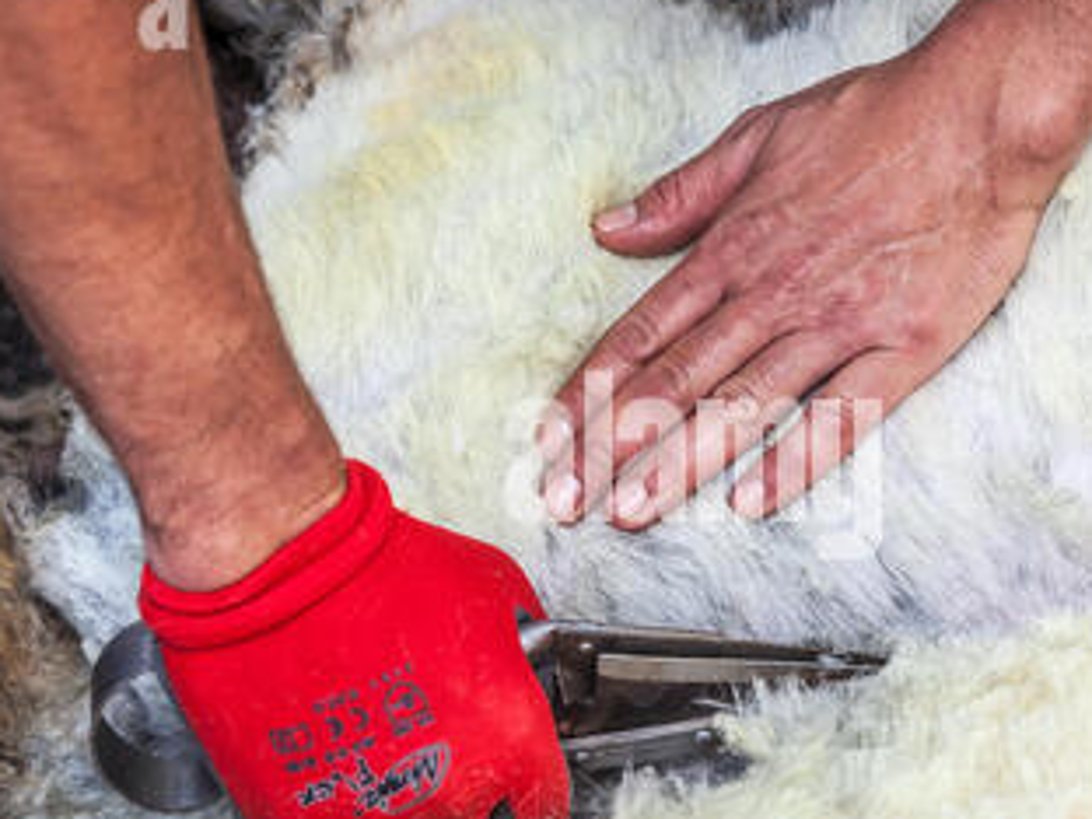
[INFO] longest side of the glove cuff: 7.9cm
